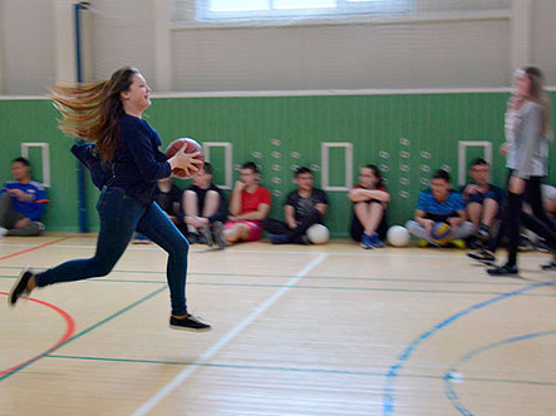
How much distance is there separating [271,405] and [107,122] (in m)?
1.76

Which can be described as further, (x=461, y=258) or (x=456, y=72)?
(x=456, y=72)

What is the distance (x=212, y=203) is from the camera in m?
8.40

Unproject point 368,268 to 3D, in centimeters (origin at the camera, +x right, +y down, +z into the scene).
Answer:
(87, 59, 652)

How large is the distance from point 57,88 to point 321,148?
5.08 m

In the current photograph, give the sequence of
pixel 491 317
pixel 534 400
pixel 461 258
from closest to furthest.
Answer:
pixel 534 400
pixel 491 317
pixel 461 258

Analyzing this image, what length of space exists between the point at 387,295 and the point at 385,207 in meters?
3.06

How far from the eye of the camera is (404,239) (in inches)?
311

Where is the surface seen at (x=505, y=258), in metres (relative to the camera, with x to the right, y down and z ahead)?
(2.36, 0.53, 7.02)

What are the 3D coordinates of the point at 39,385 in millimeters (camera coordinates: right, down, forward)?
(-1192, 888, 3368)

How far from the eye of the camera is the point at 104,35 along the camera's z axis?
9606 millimetres

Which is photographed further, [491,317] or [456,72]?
[456,72]

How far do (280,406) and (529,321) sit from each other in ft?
7.09

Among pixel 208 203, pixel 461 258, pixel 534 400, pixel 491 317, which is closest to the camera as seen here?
pixel 534 400

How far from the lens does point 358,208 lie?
8.16m

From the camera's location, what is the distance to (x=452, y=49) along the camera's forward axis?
8.62 metres

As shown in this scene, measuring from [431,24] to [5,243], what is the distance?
6075 mm

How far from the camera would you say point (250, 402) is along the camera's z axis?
10.2ft

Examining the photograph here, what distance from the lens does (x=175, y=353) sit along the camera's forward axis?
385cm

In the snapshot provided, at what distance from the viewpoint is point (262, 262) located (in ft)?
22.7

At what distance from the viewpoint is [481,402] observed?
3.06 metres

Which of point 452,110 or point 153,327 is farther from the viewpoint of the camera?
point 452,110

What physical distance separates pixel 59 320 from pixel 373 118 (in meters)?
5.07
